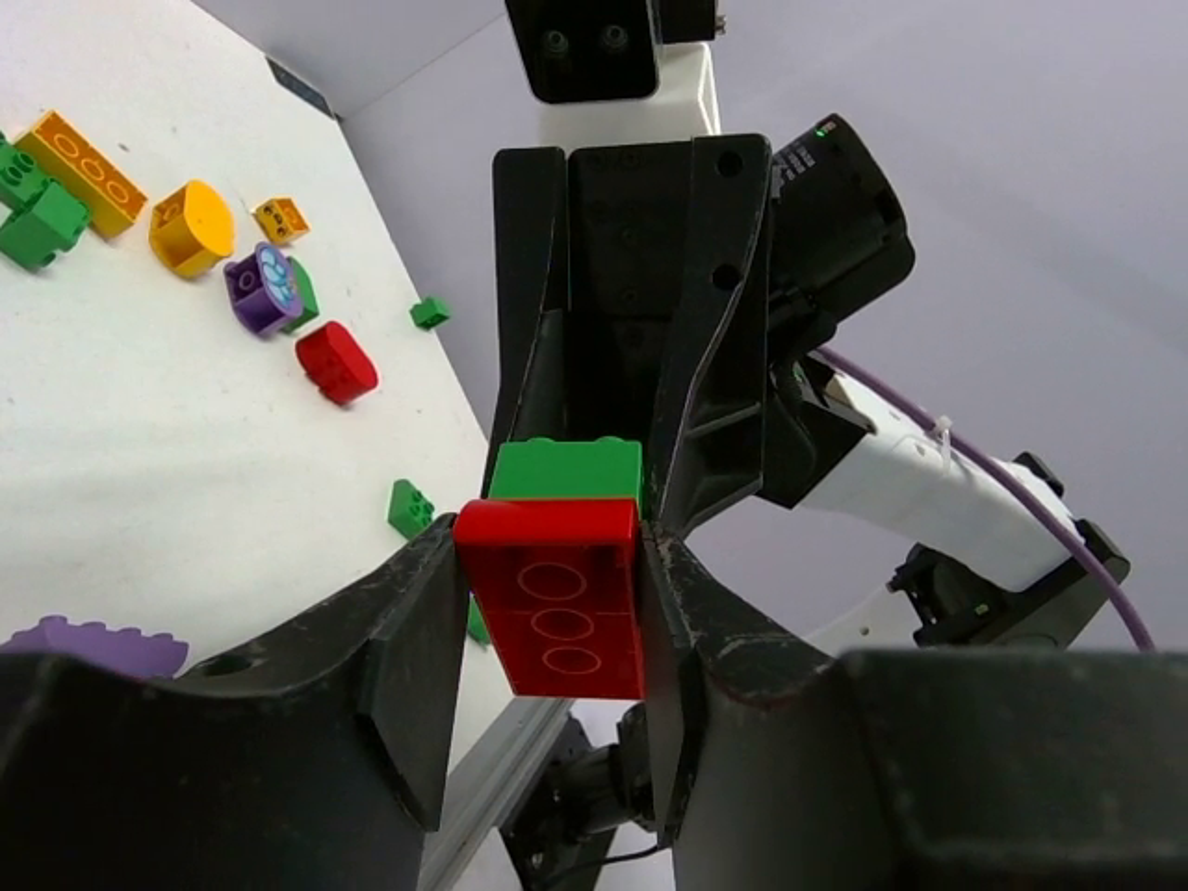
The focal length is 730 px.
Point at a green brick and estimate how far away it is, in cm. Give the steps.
Location: (539, 468)
Endpoints: (496, 463), (641, 474)
Apparent size = √((641 − 496)² + (474 − 463)²) = 145 px
Actual size ≈ 3.2 cm
Depth = focal length × actual size / apparent size = 730 × 3.2 / 145 = 16.1 cm
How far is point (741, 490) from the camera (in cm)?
20.8
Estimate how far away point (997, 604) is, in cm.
44.4
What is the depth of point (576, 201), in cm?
22.3
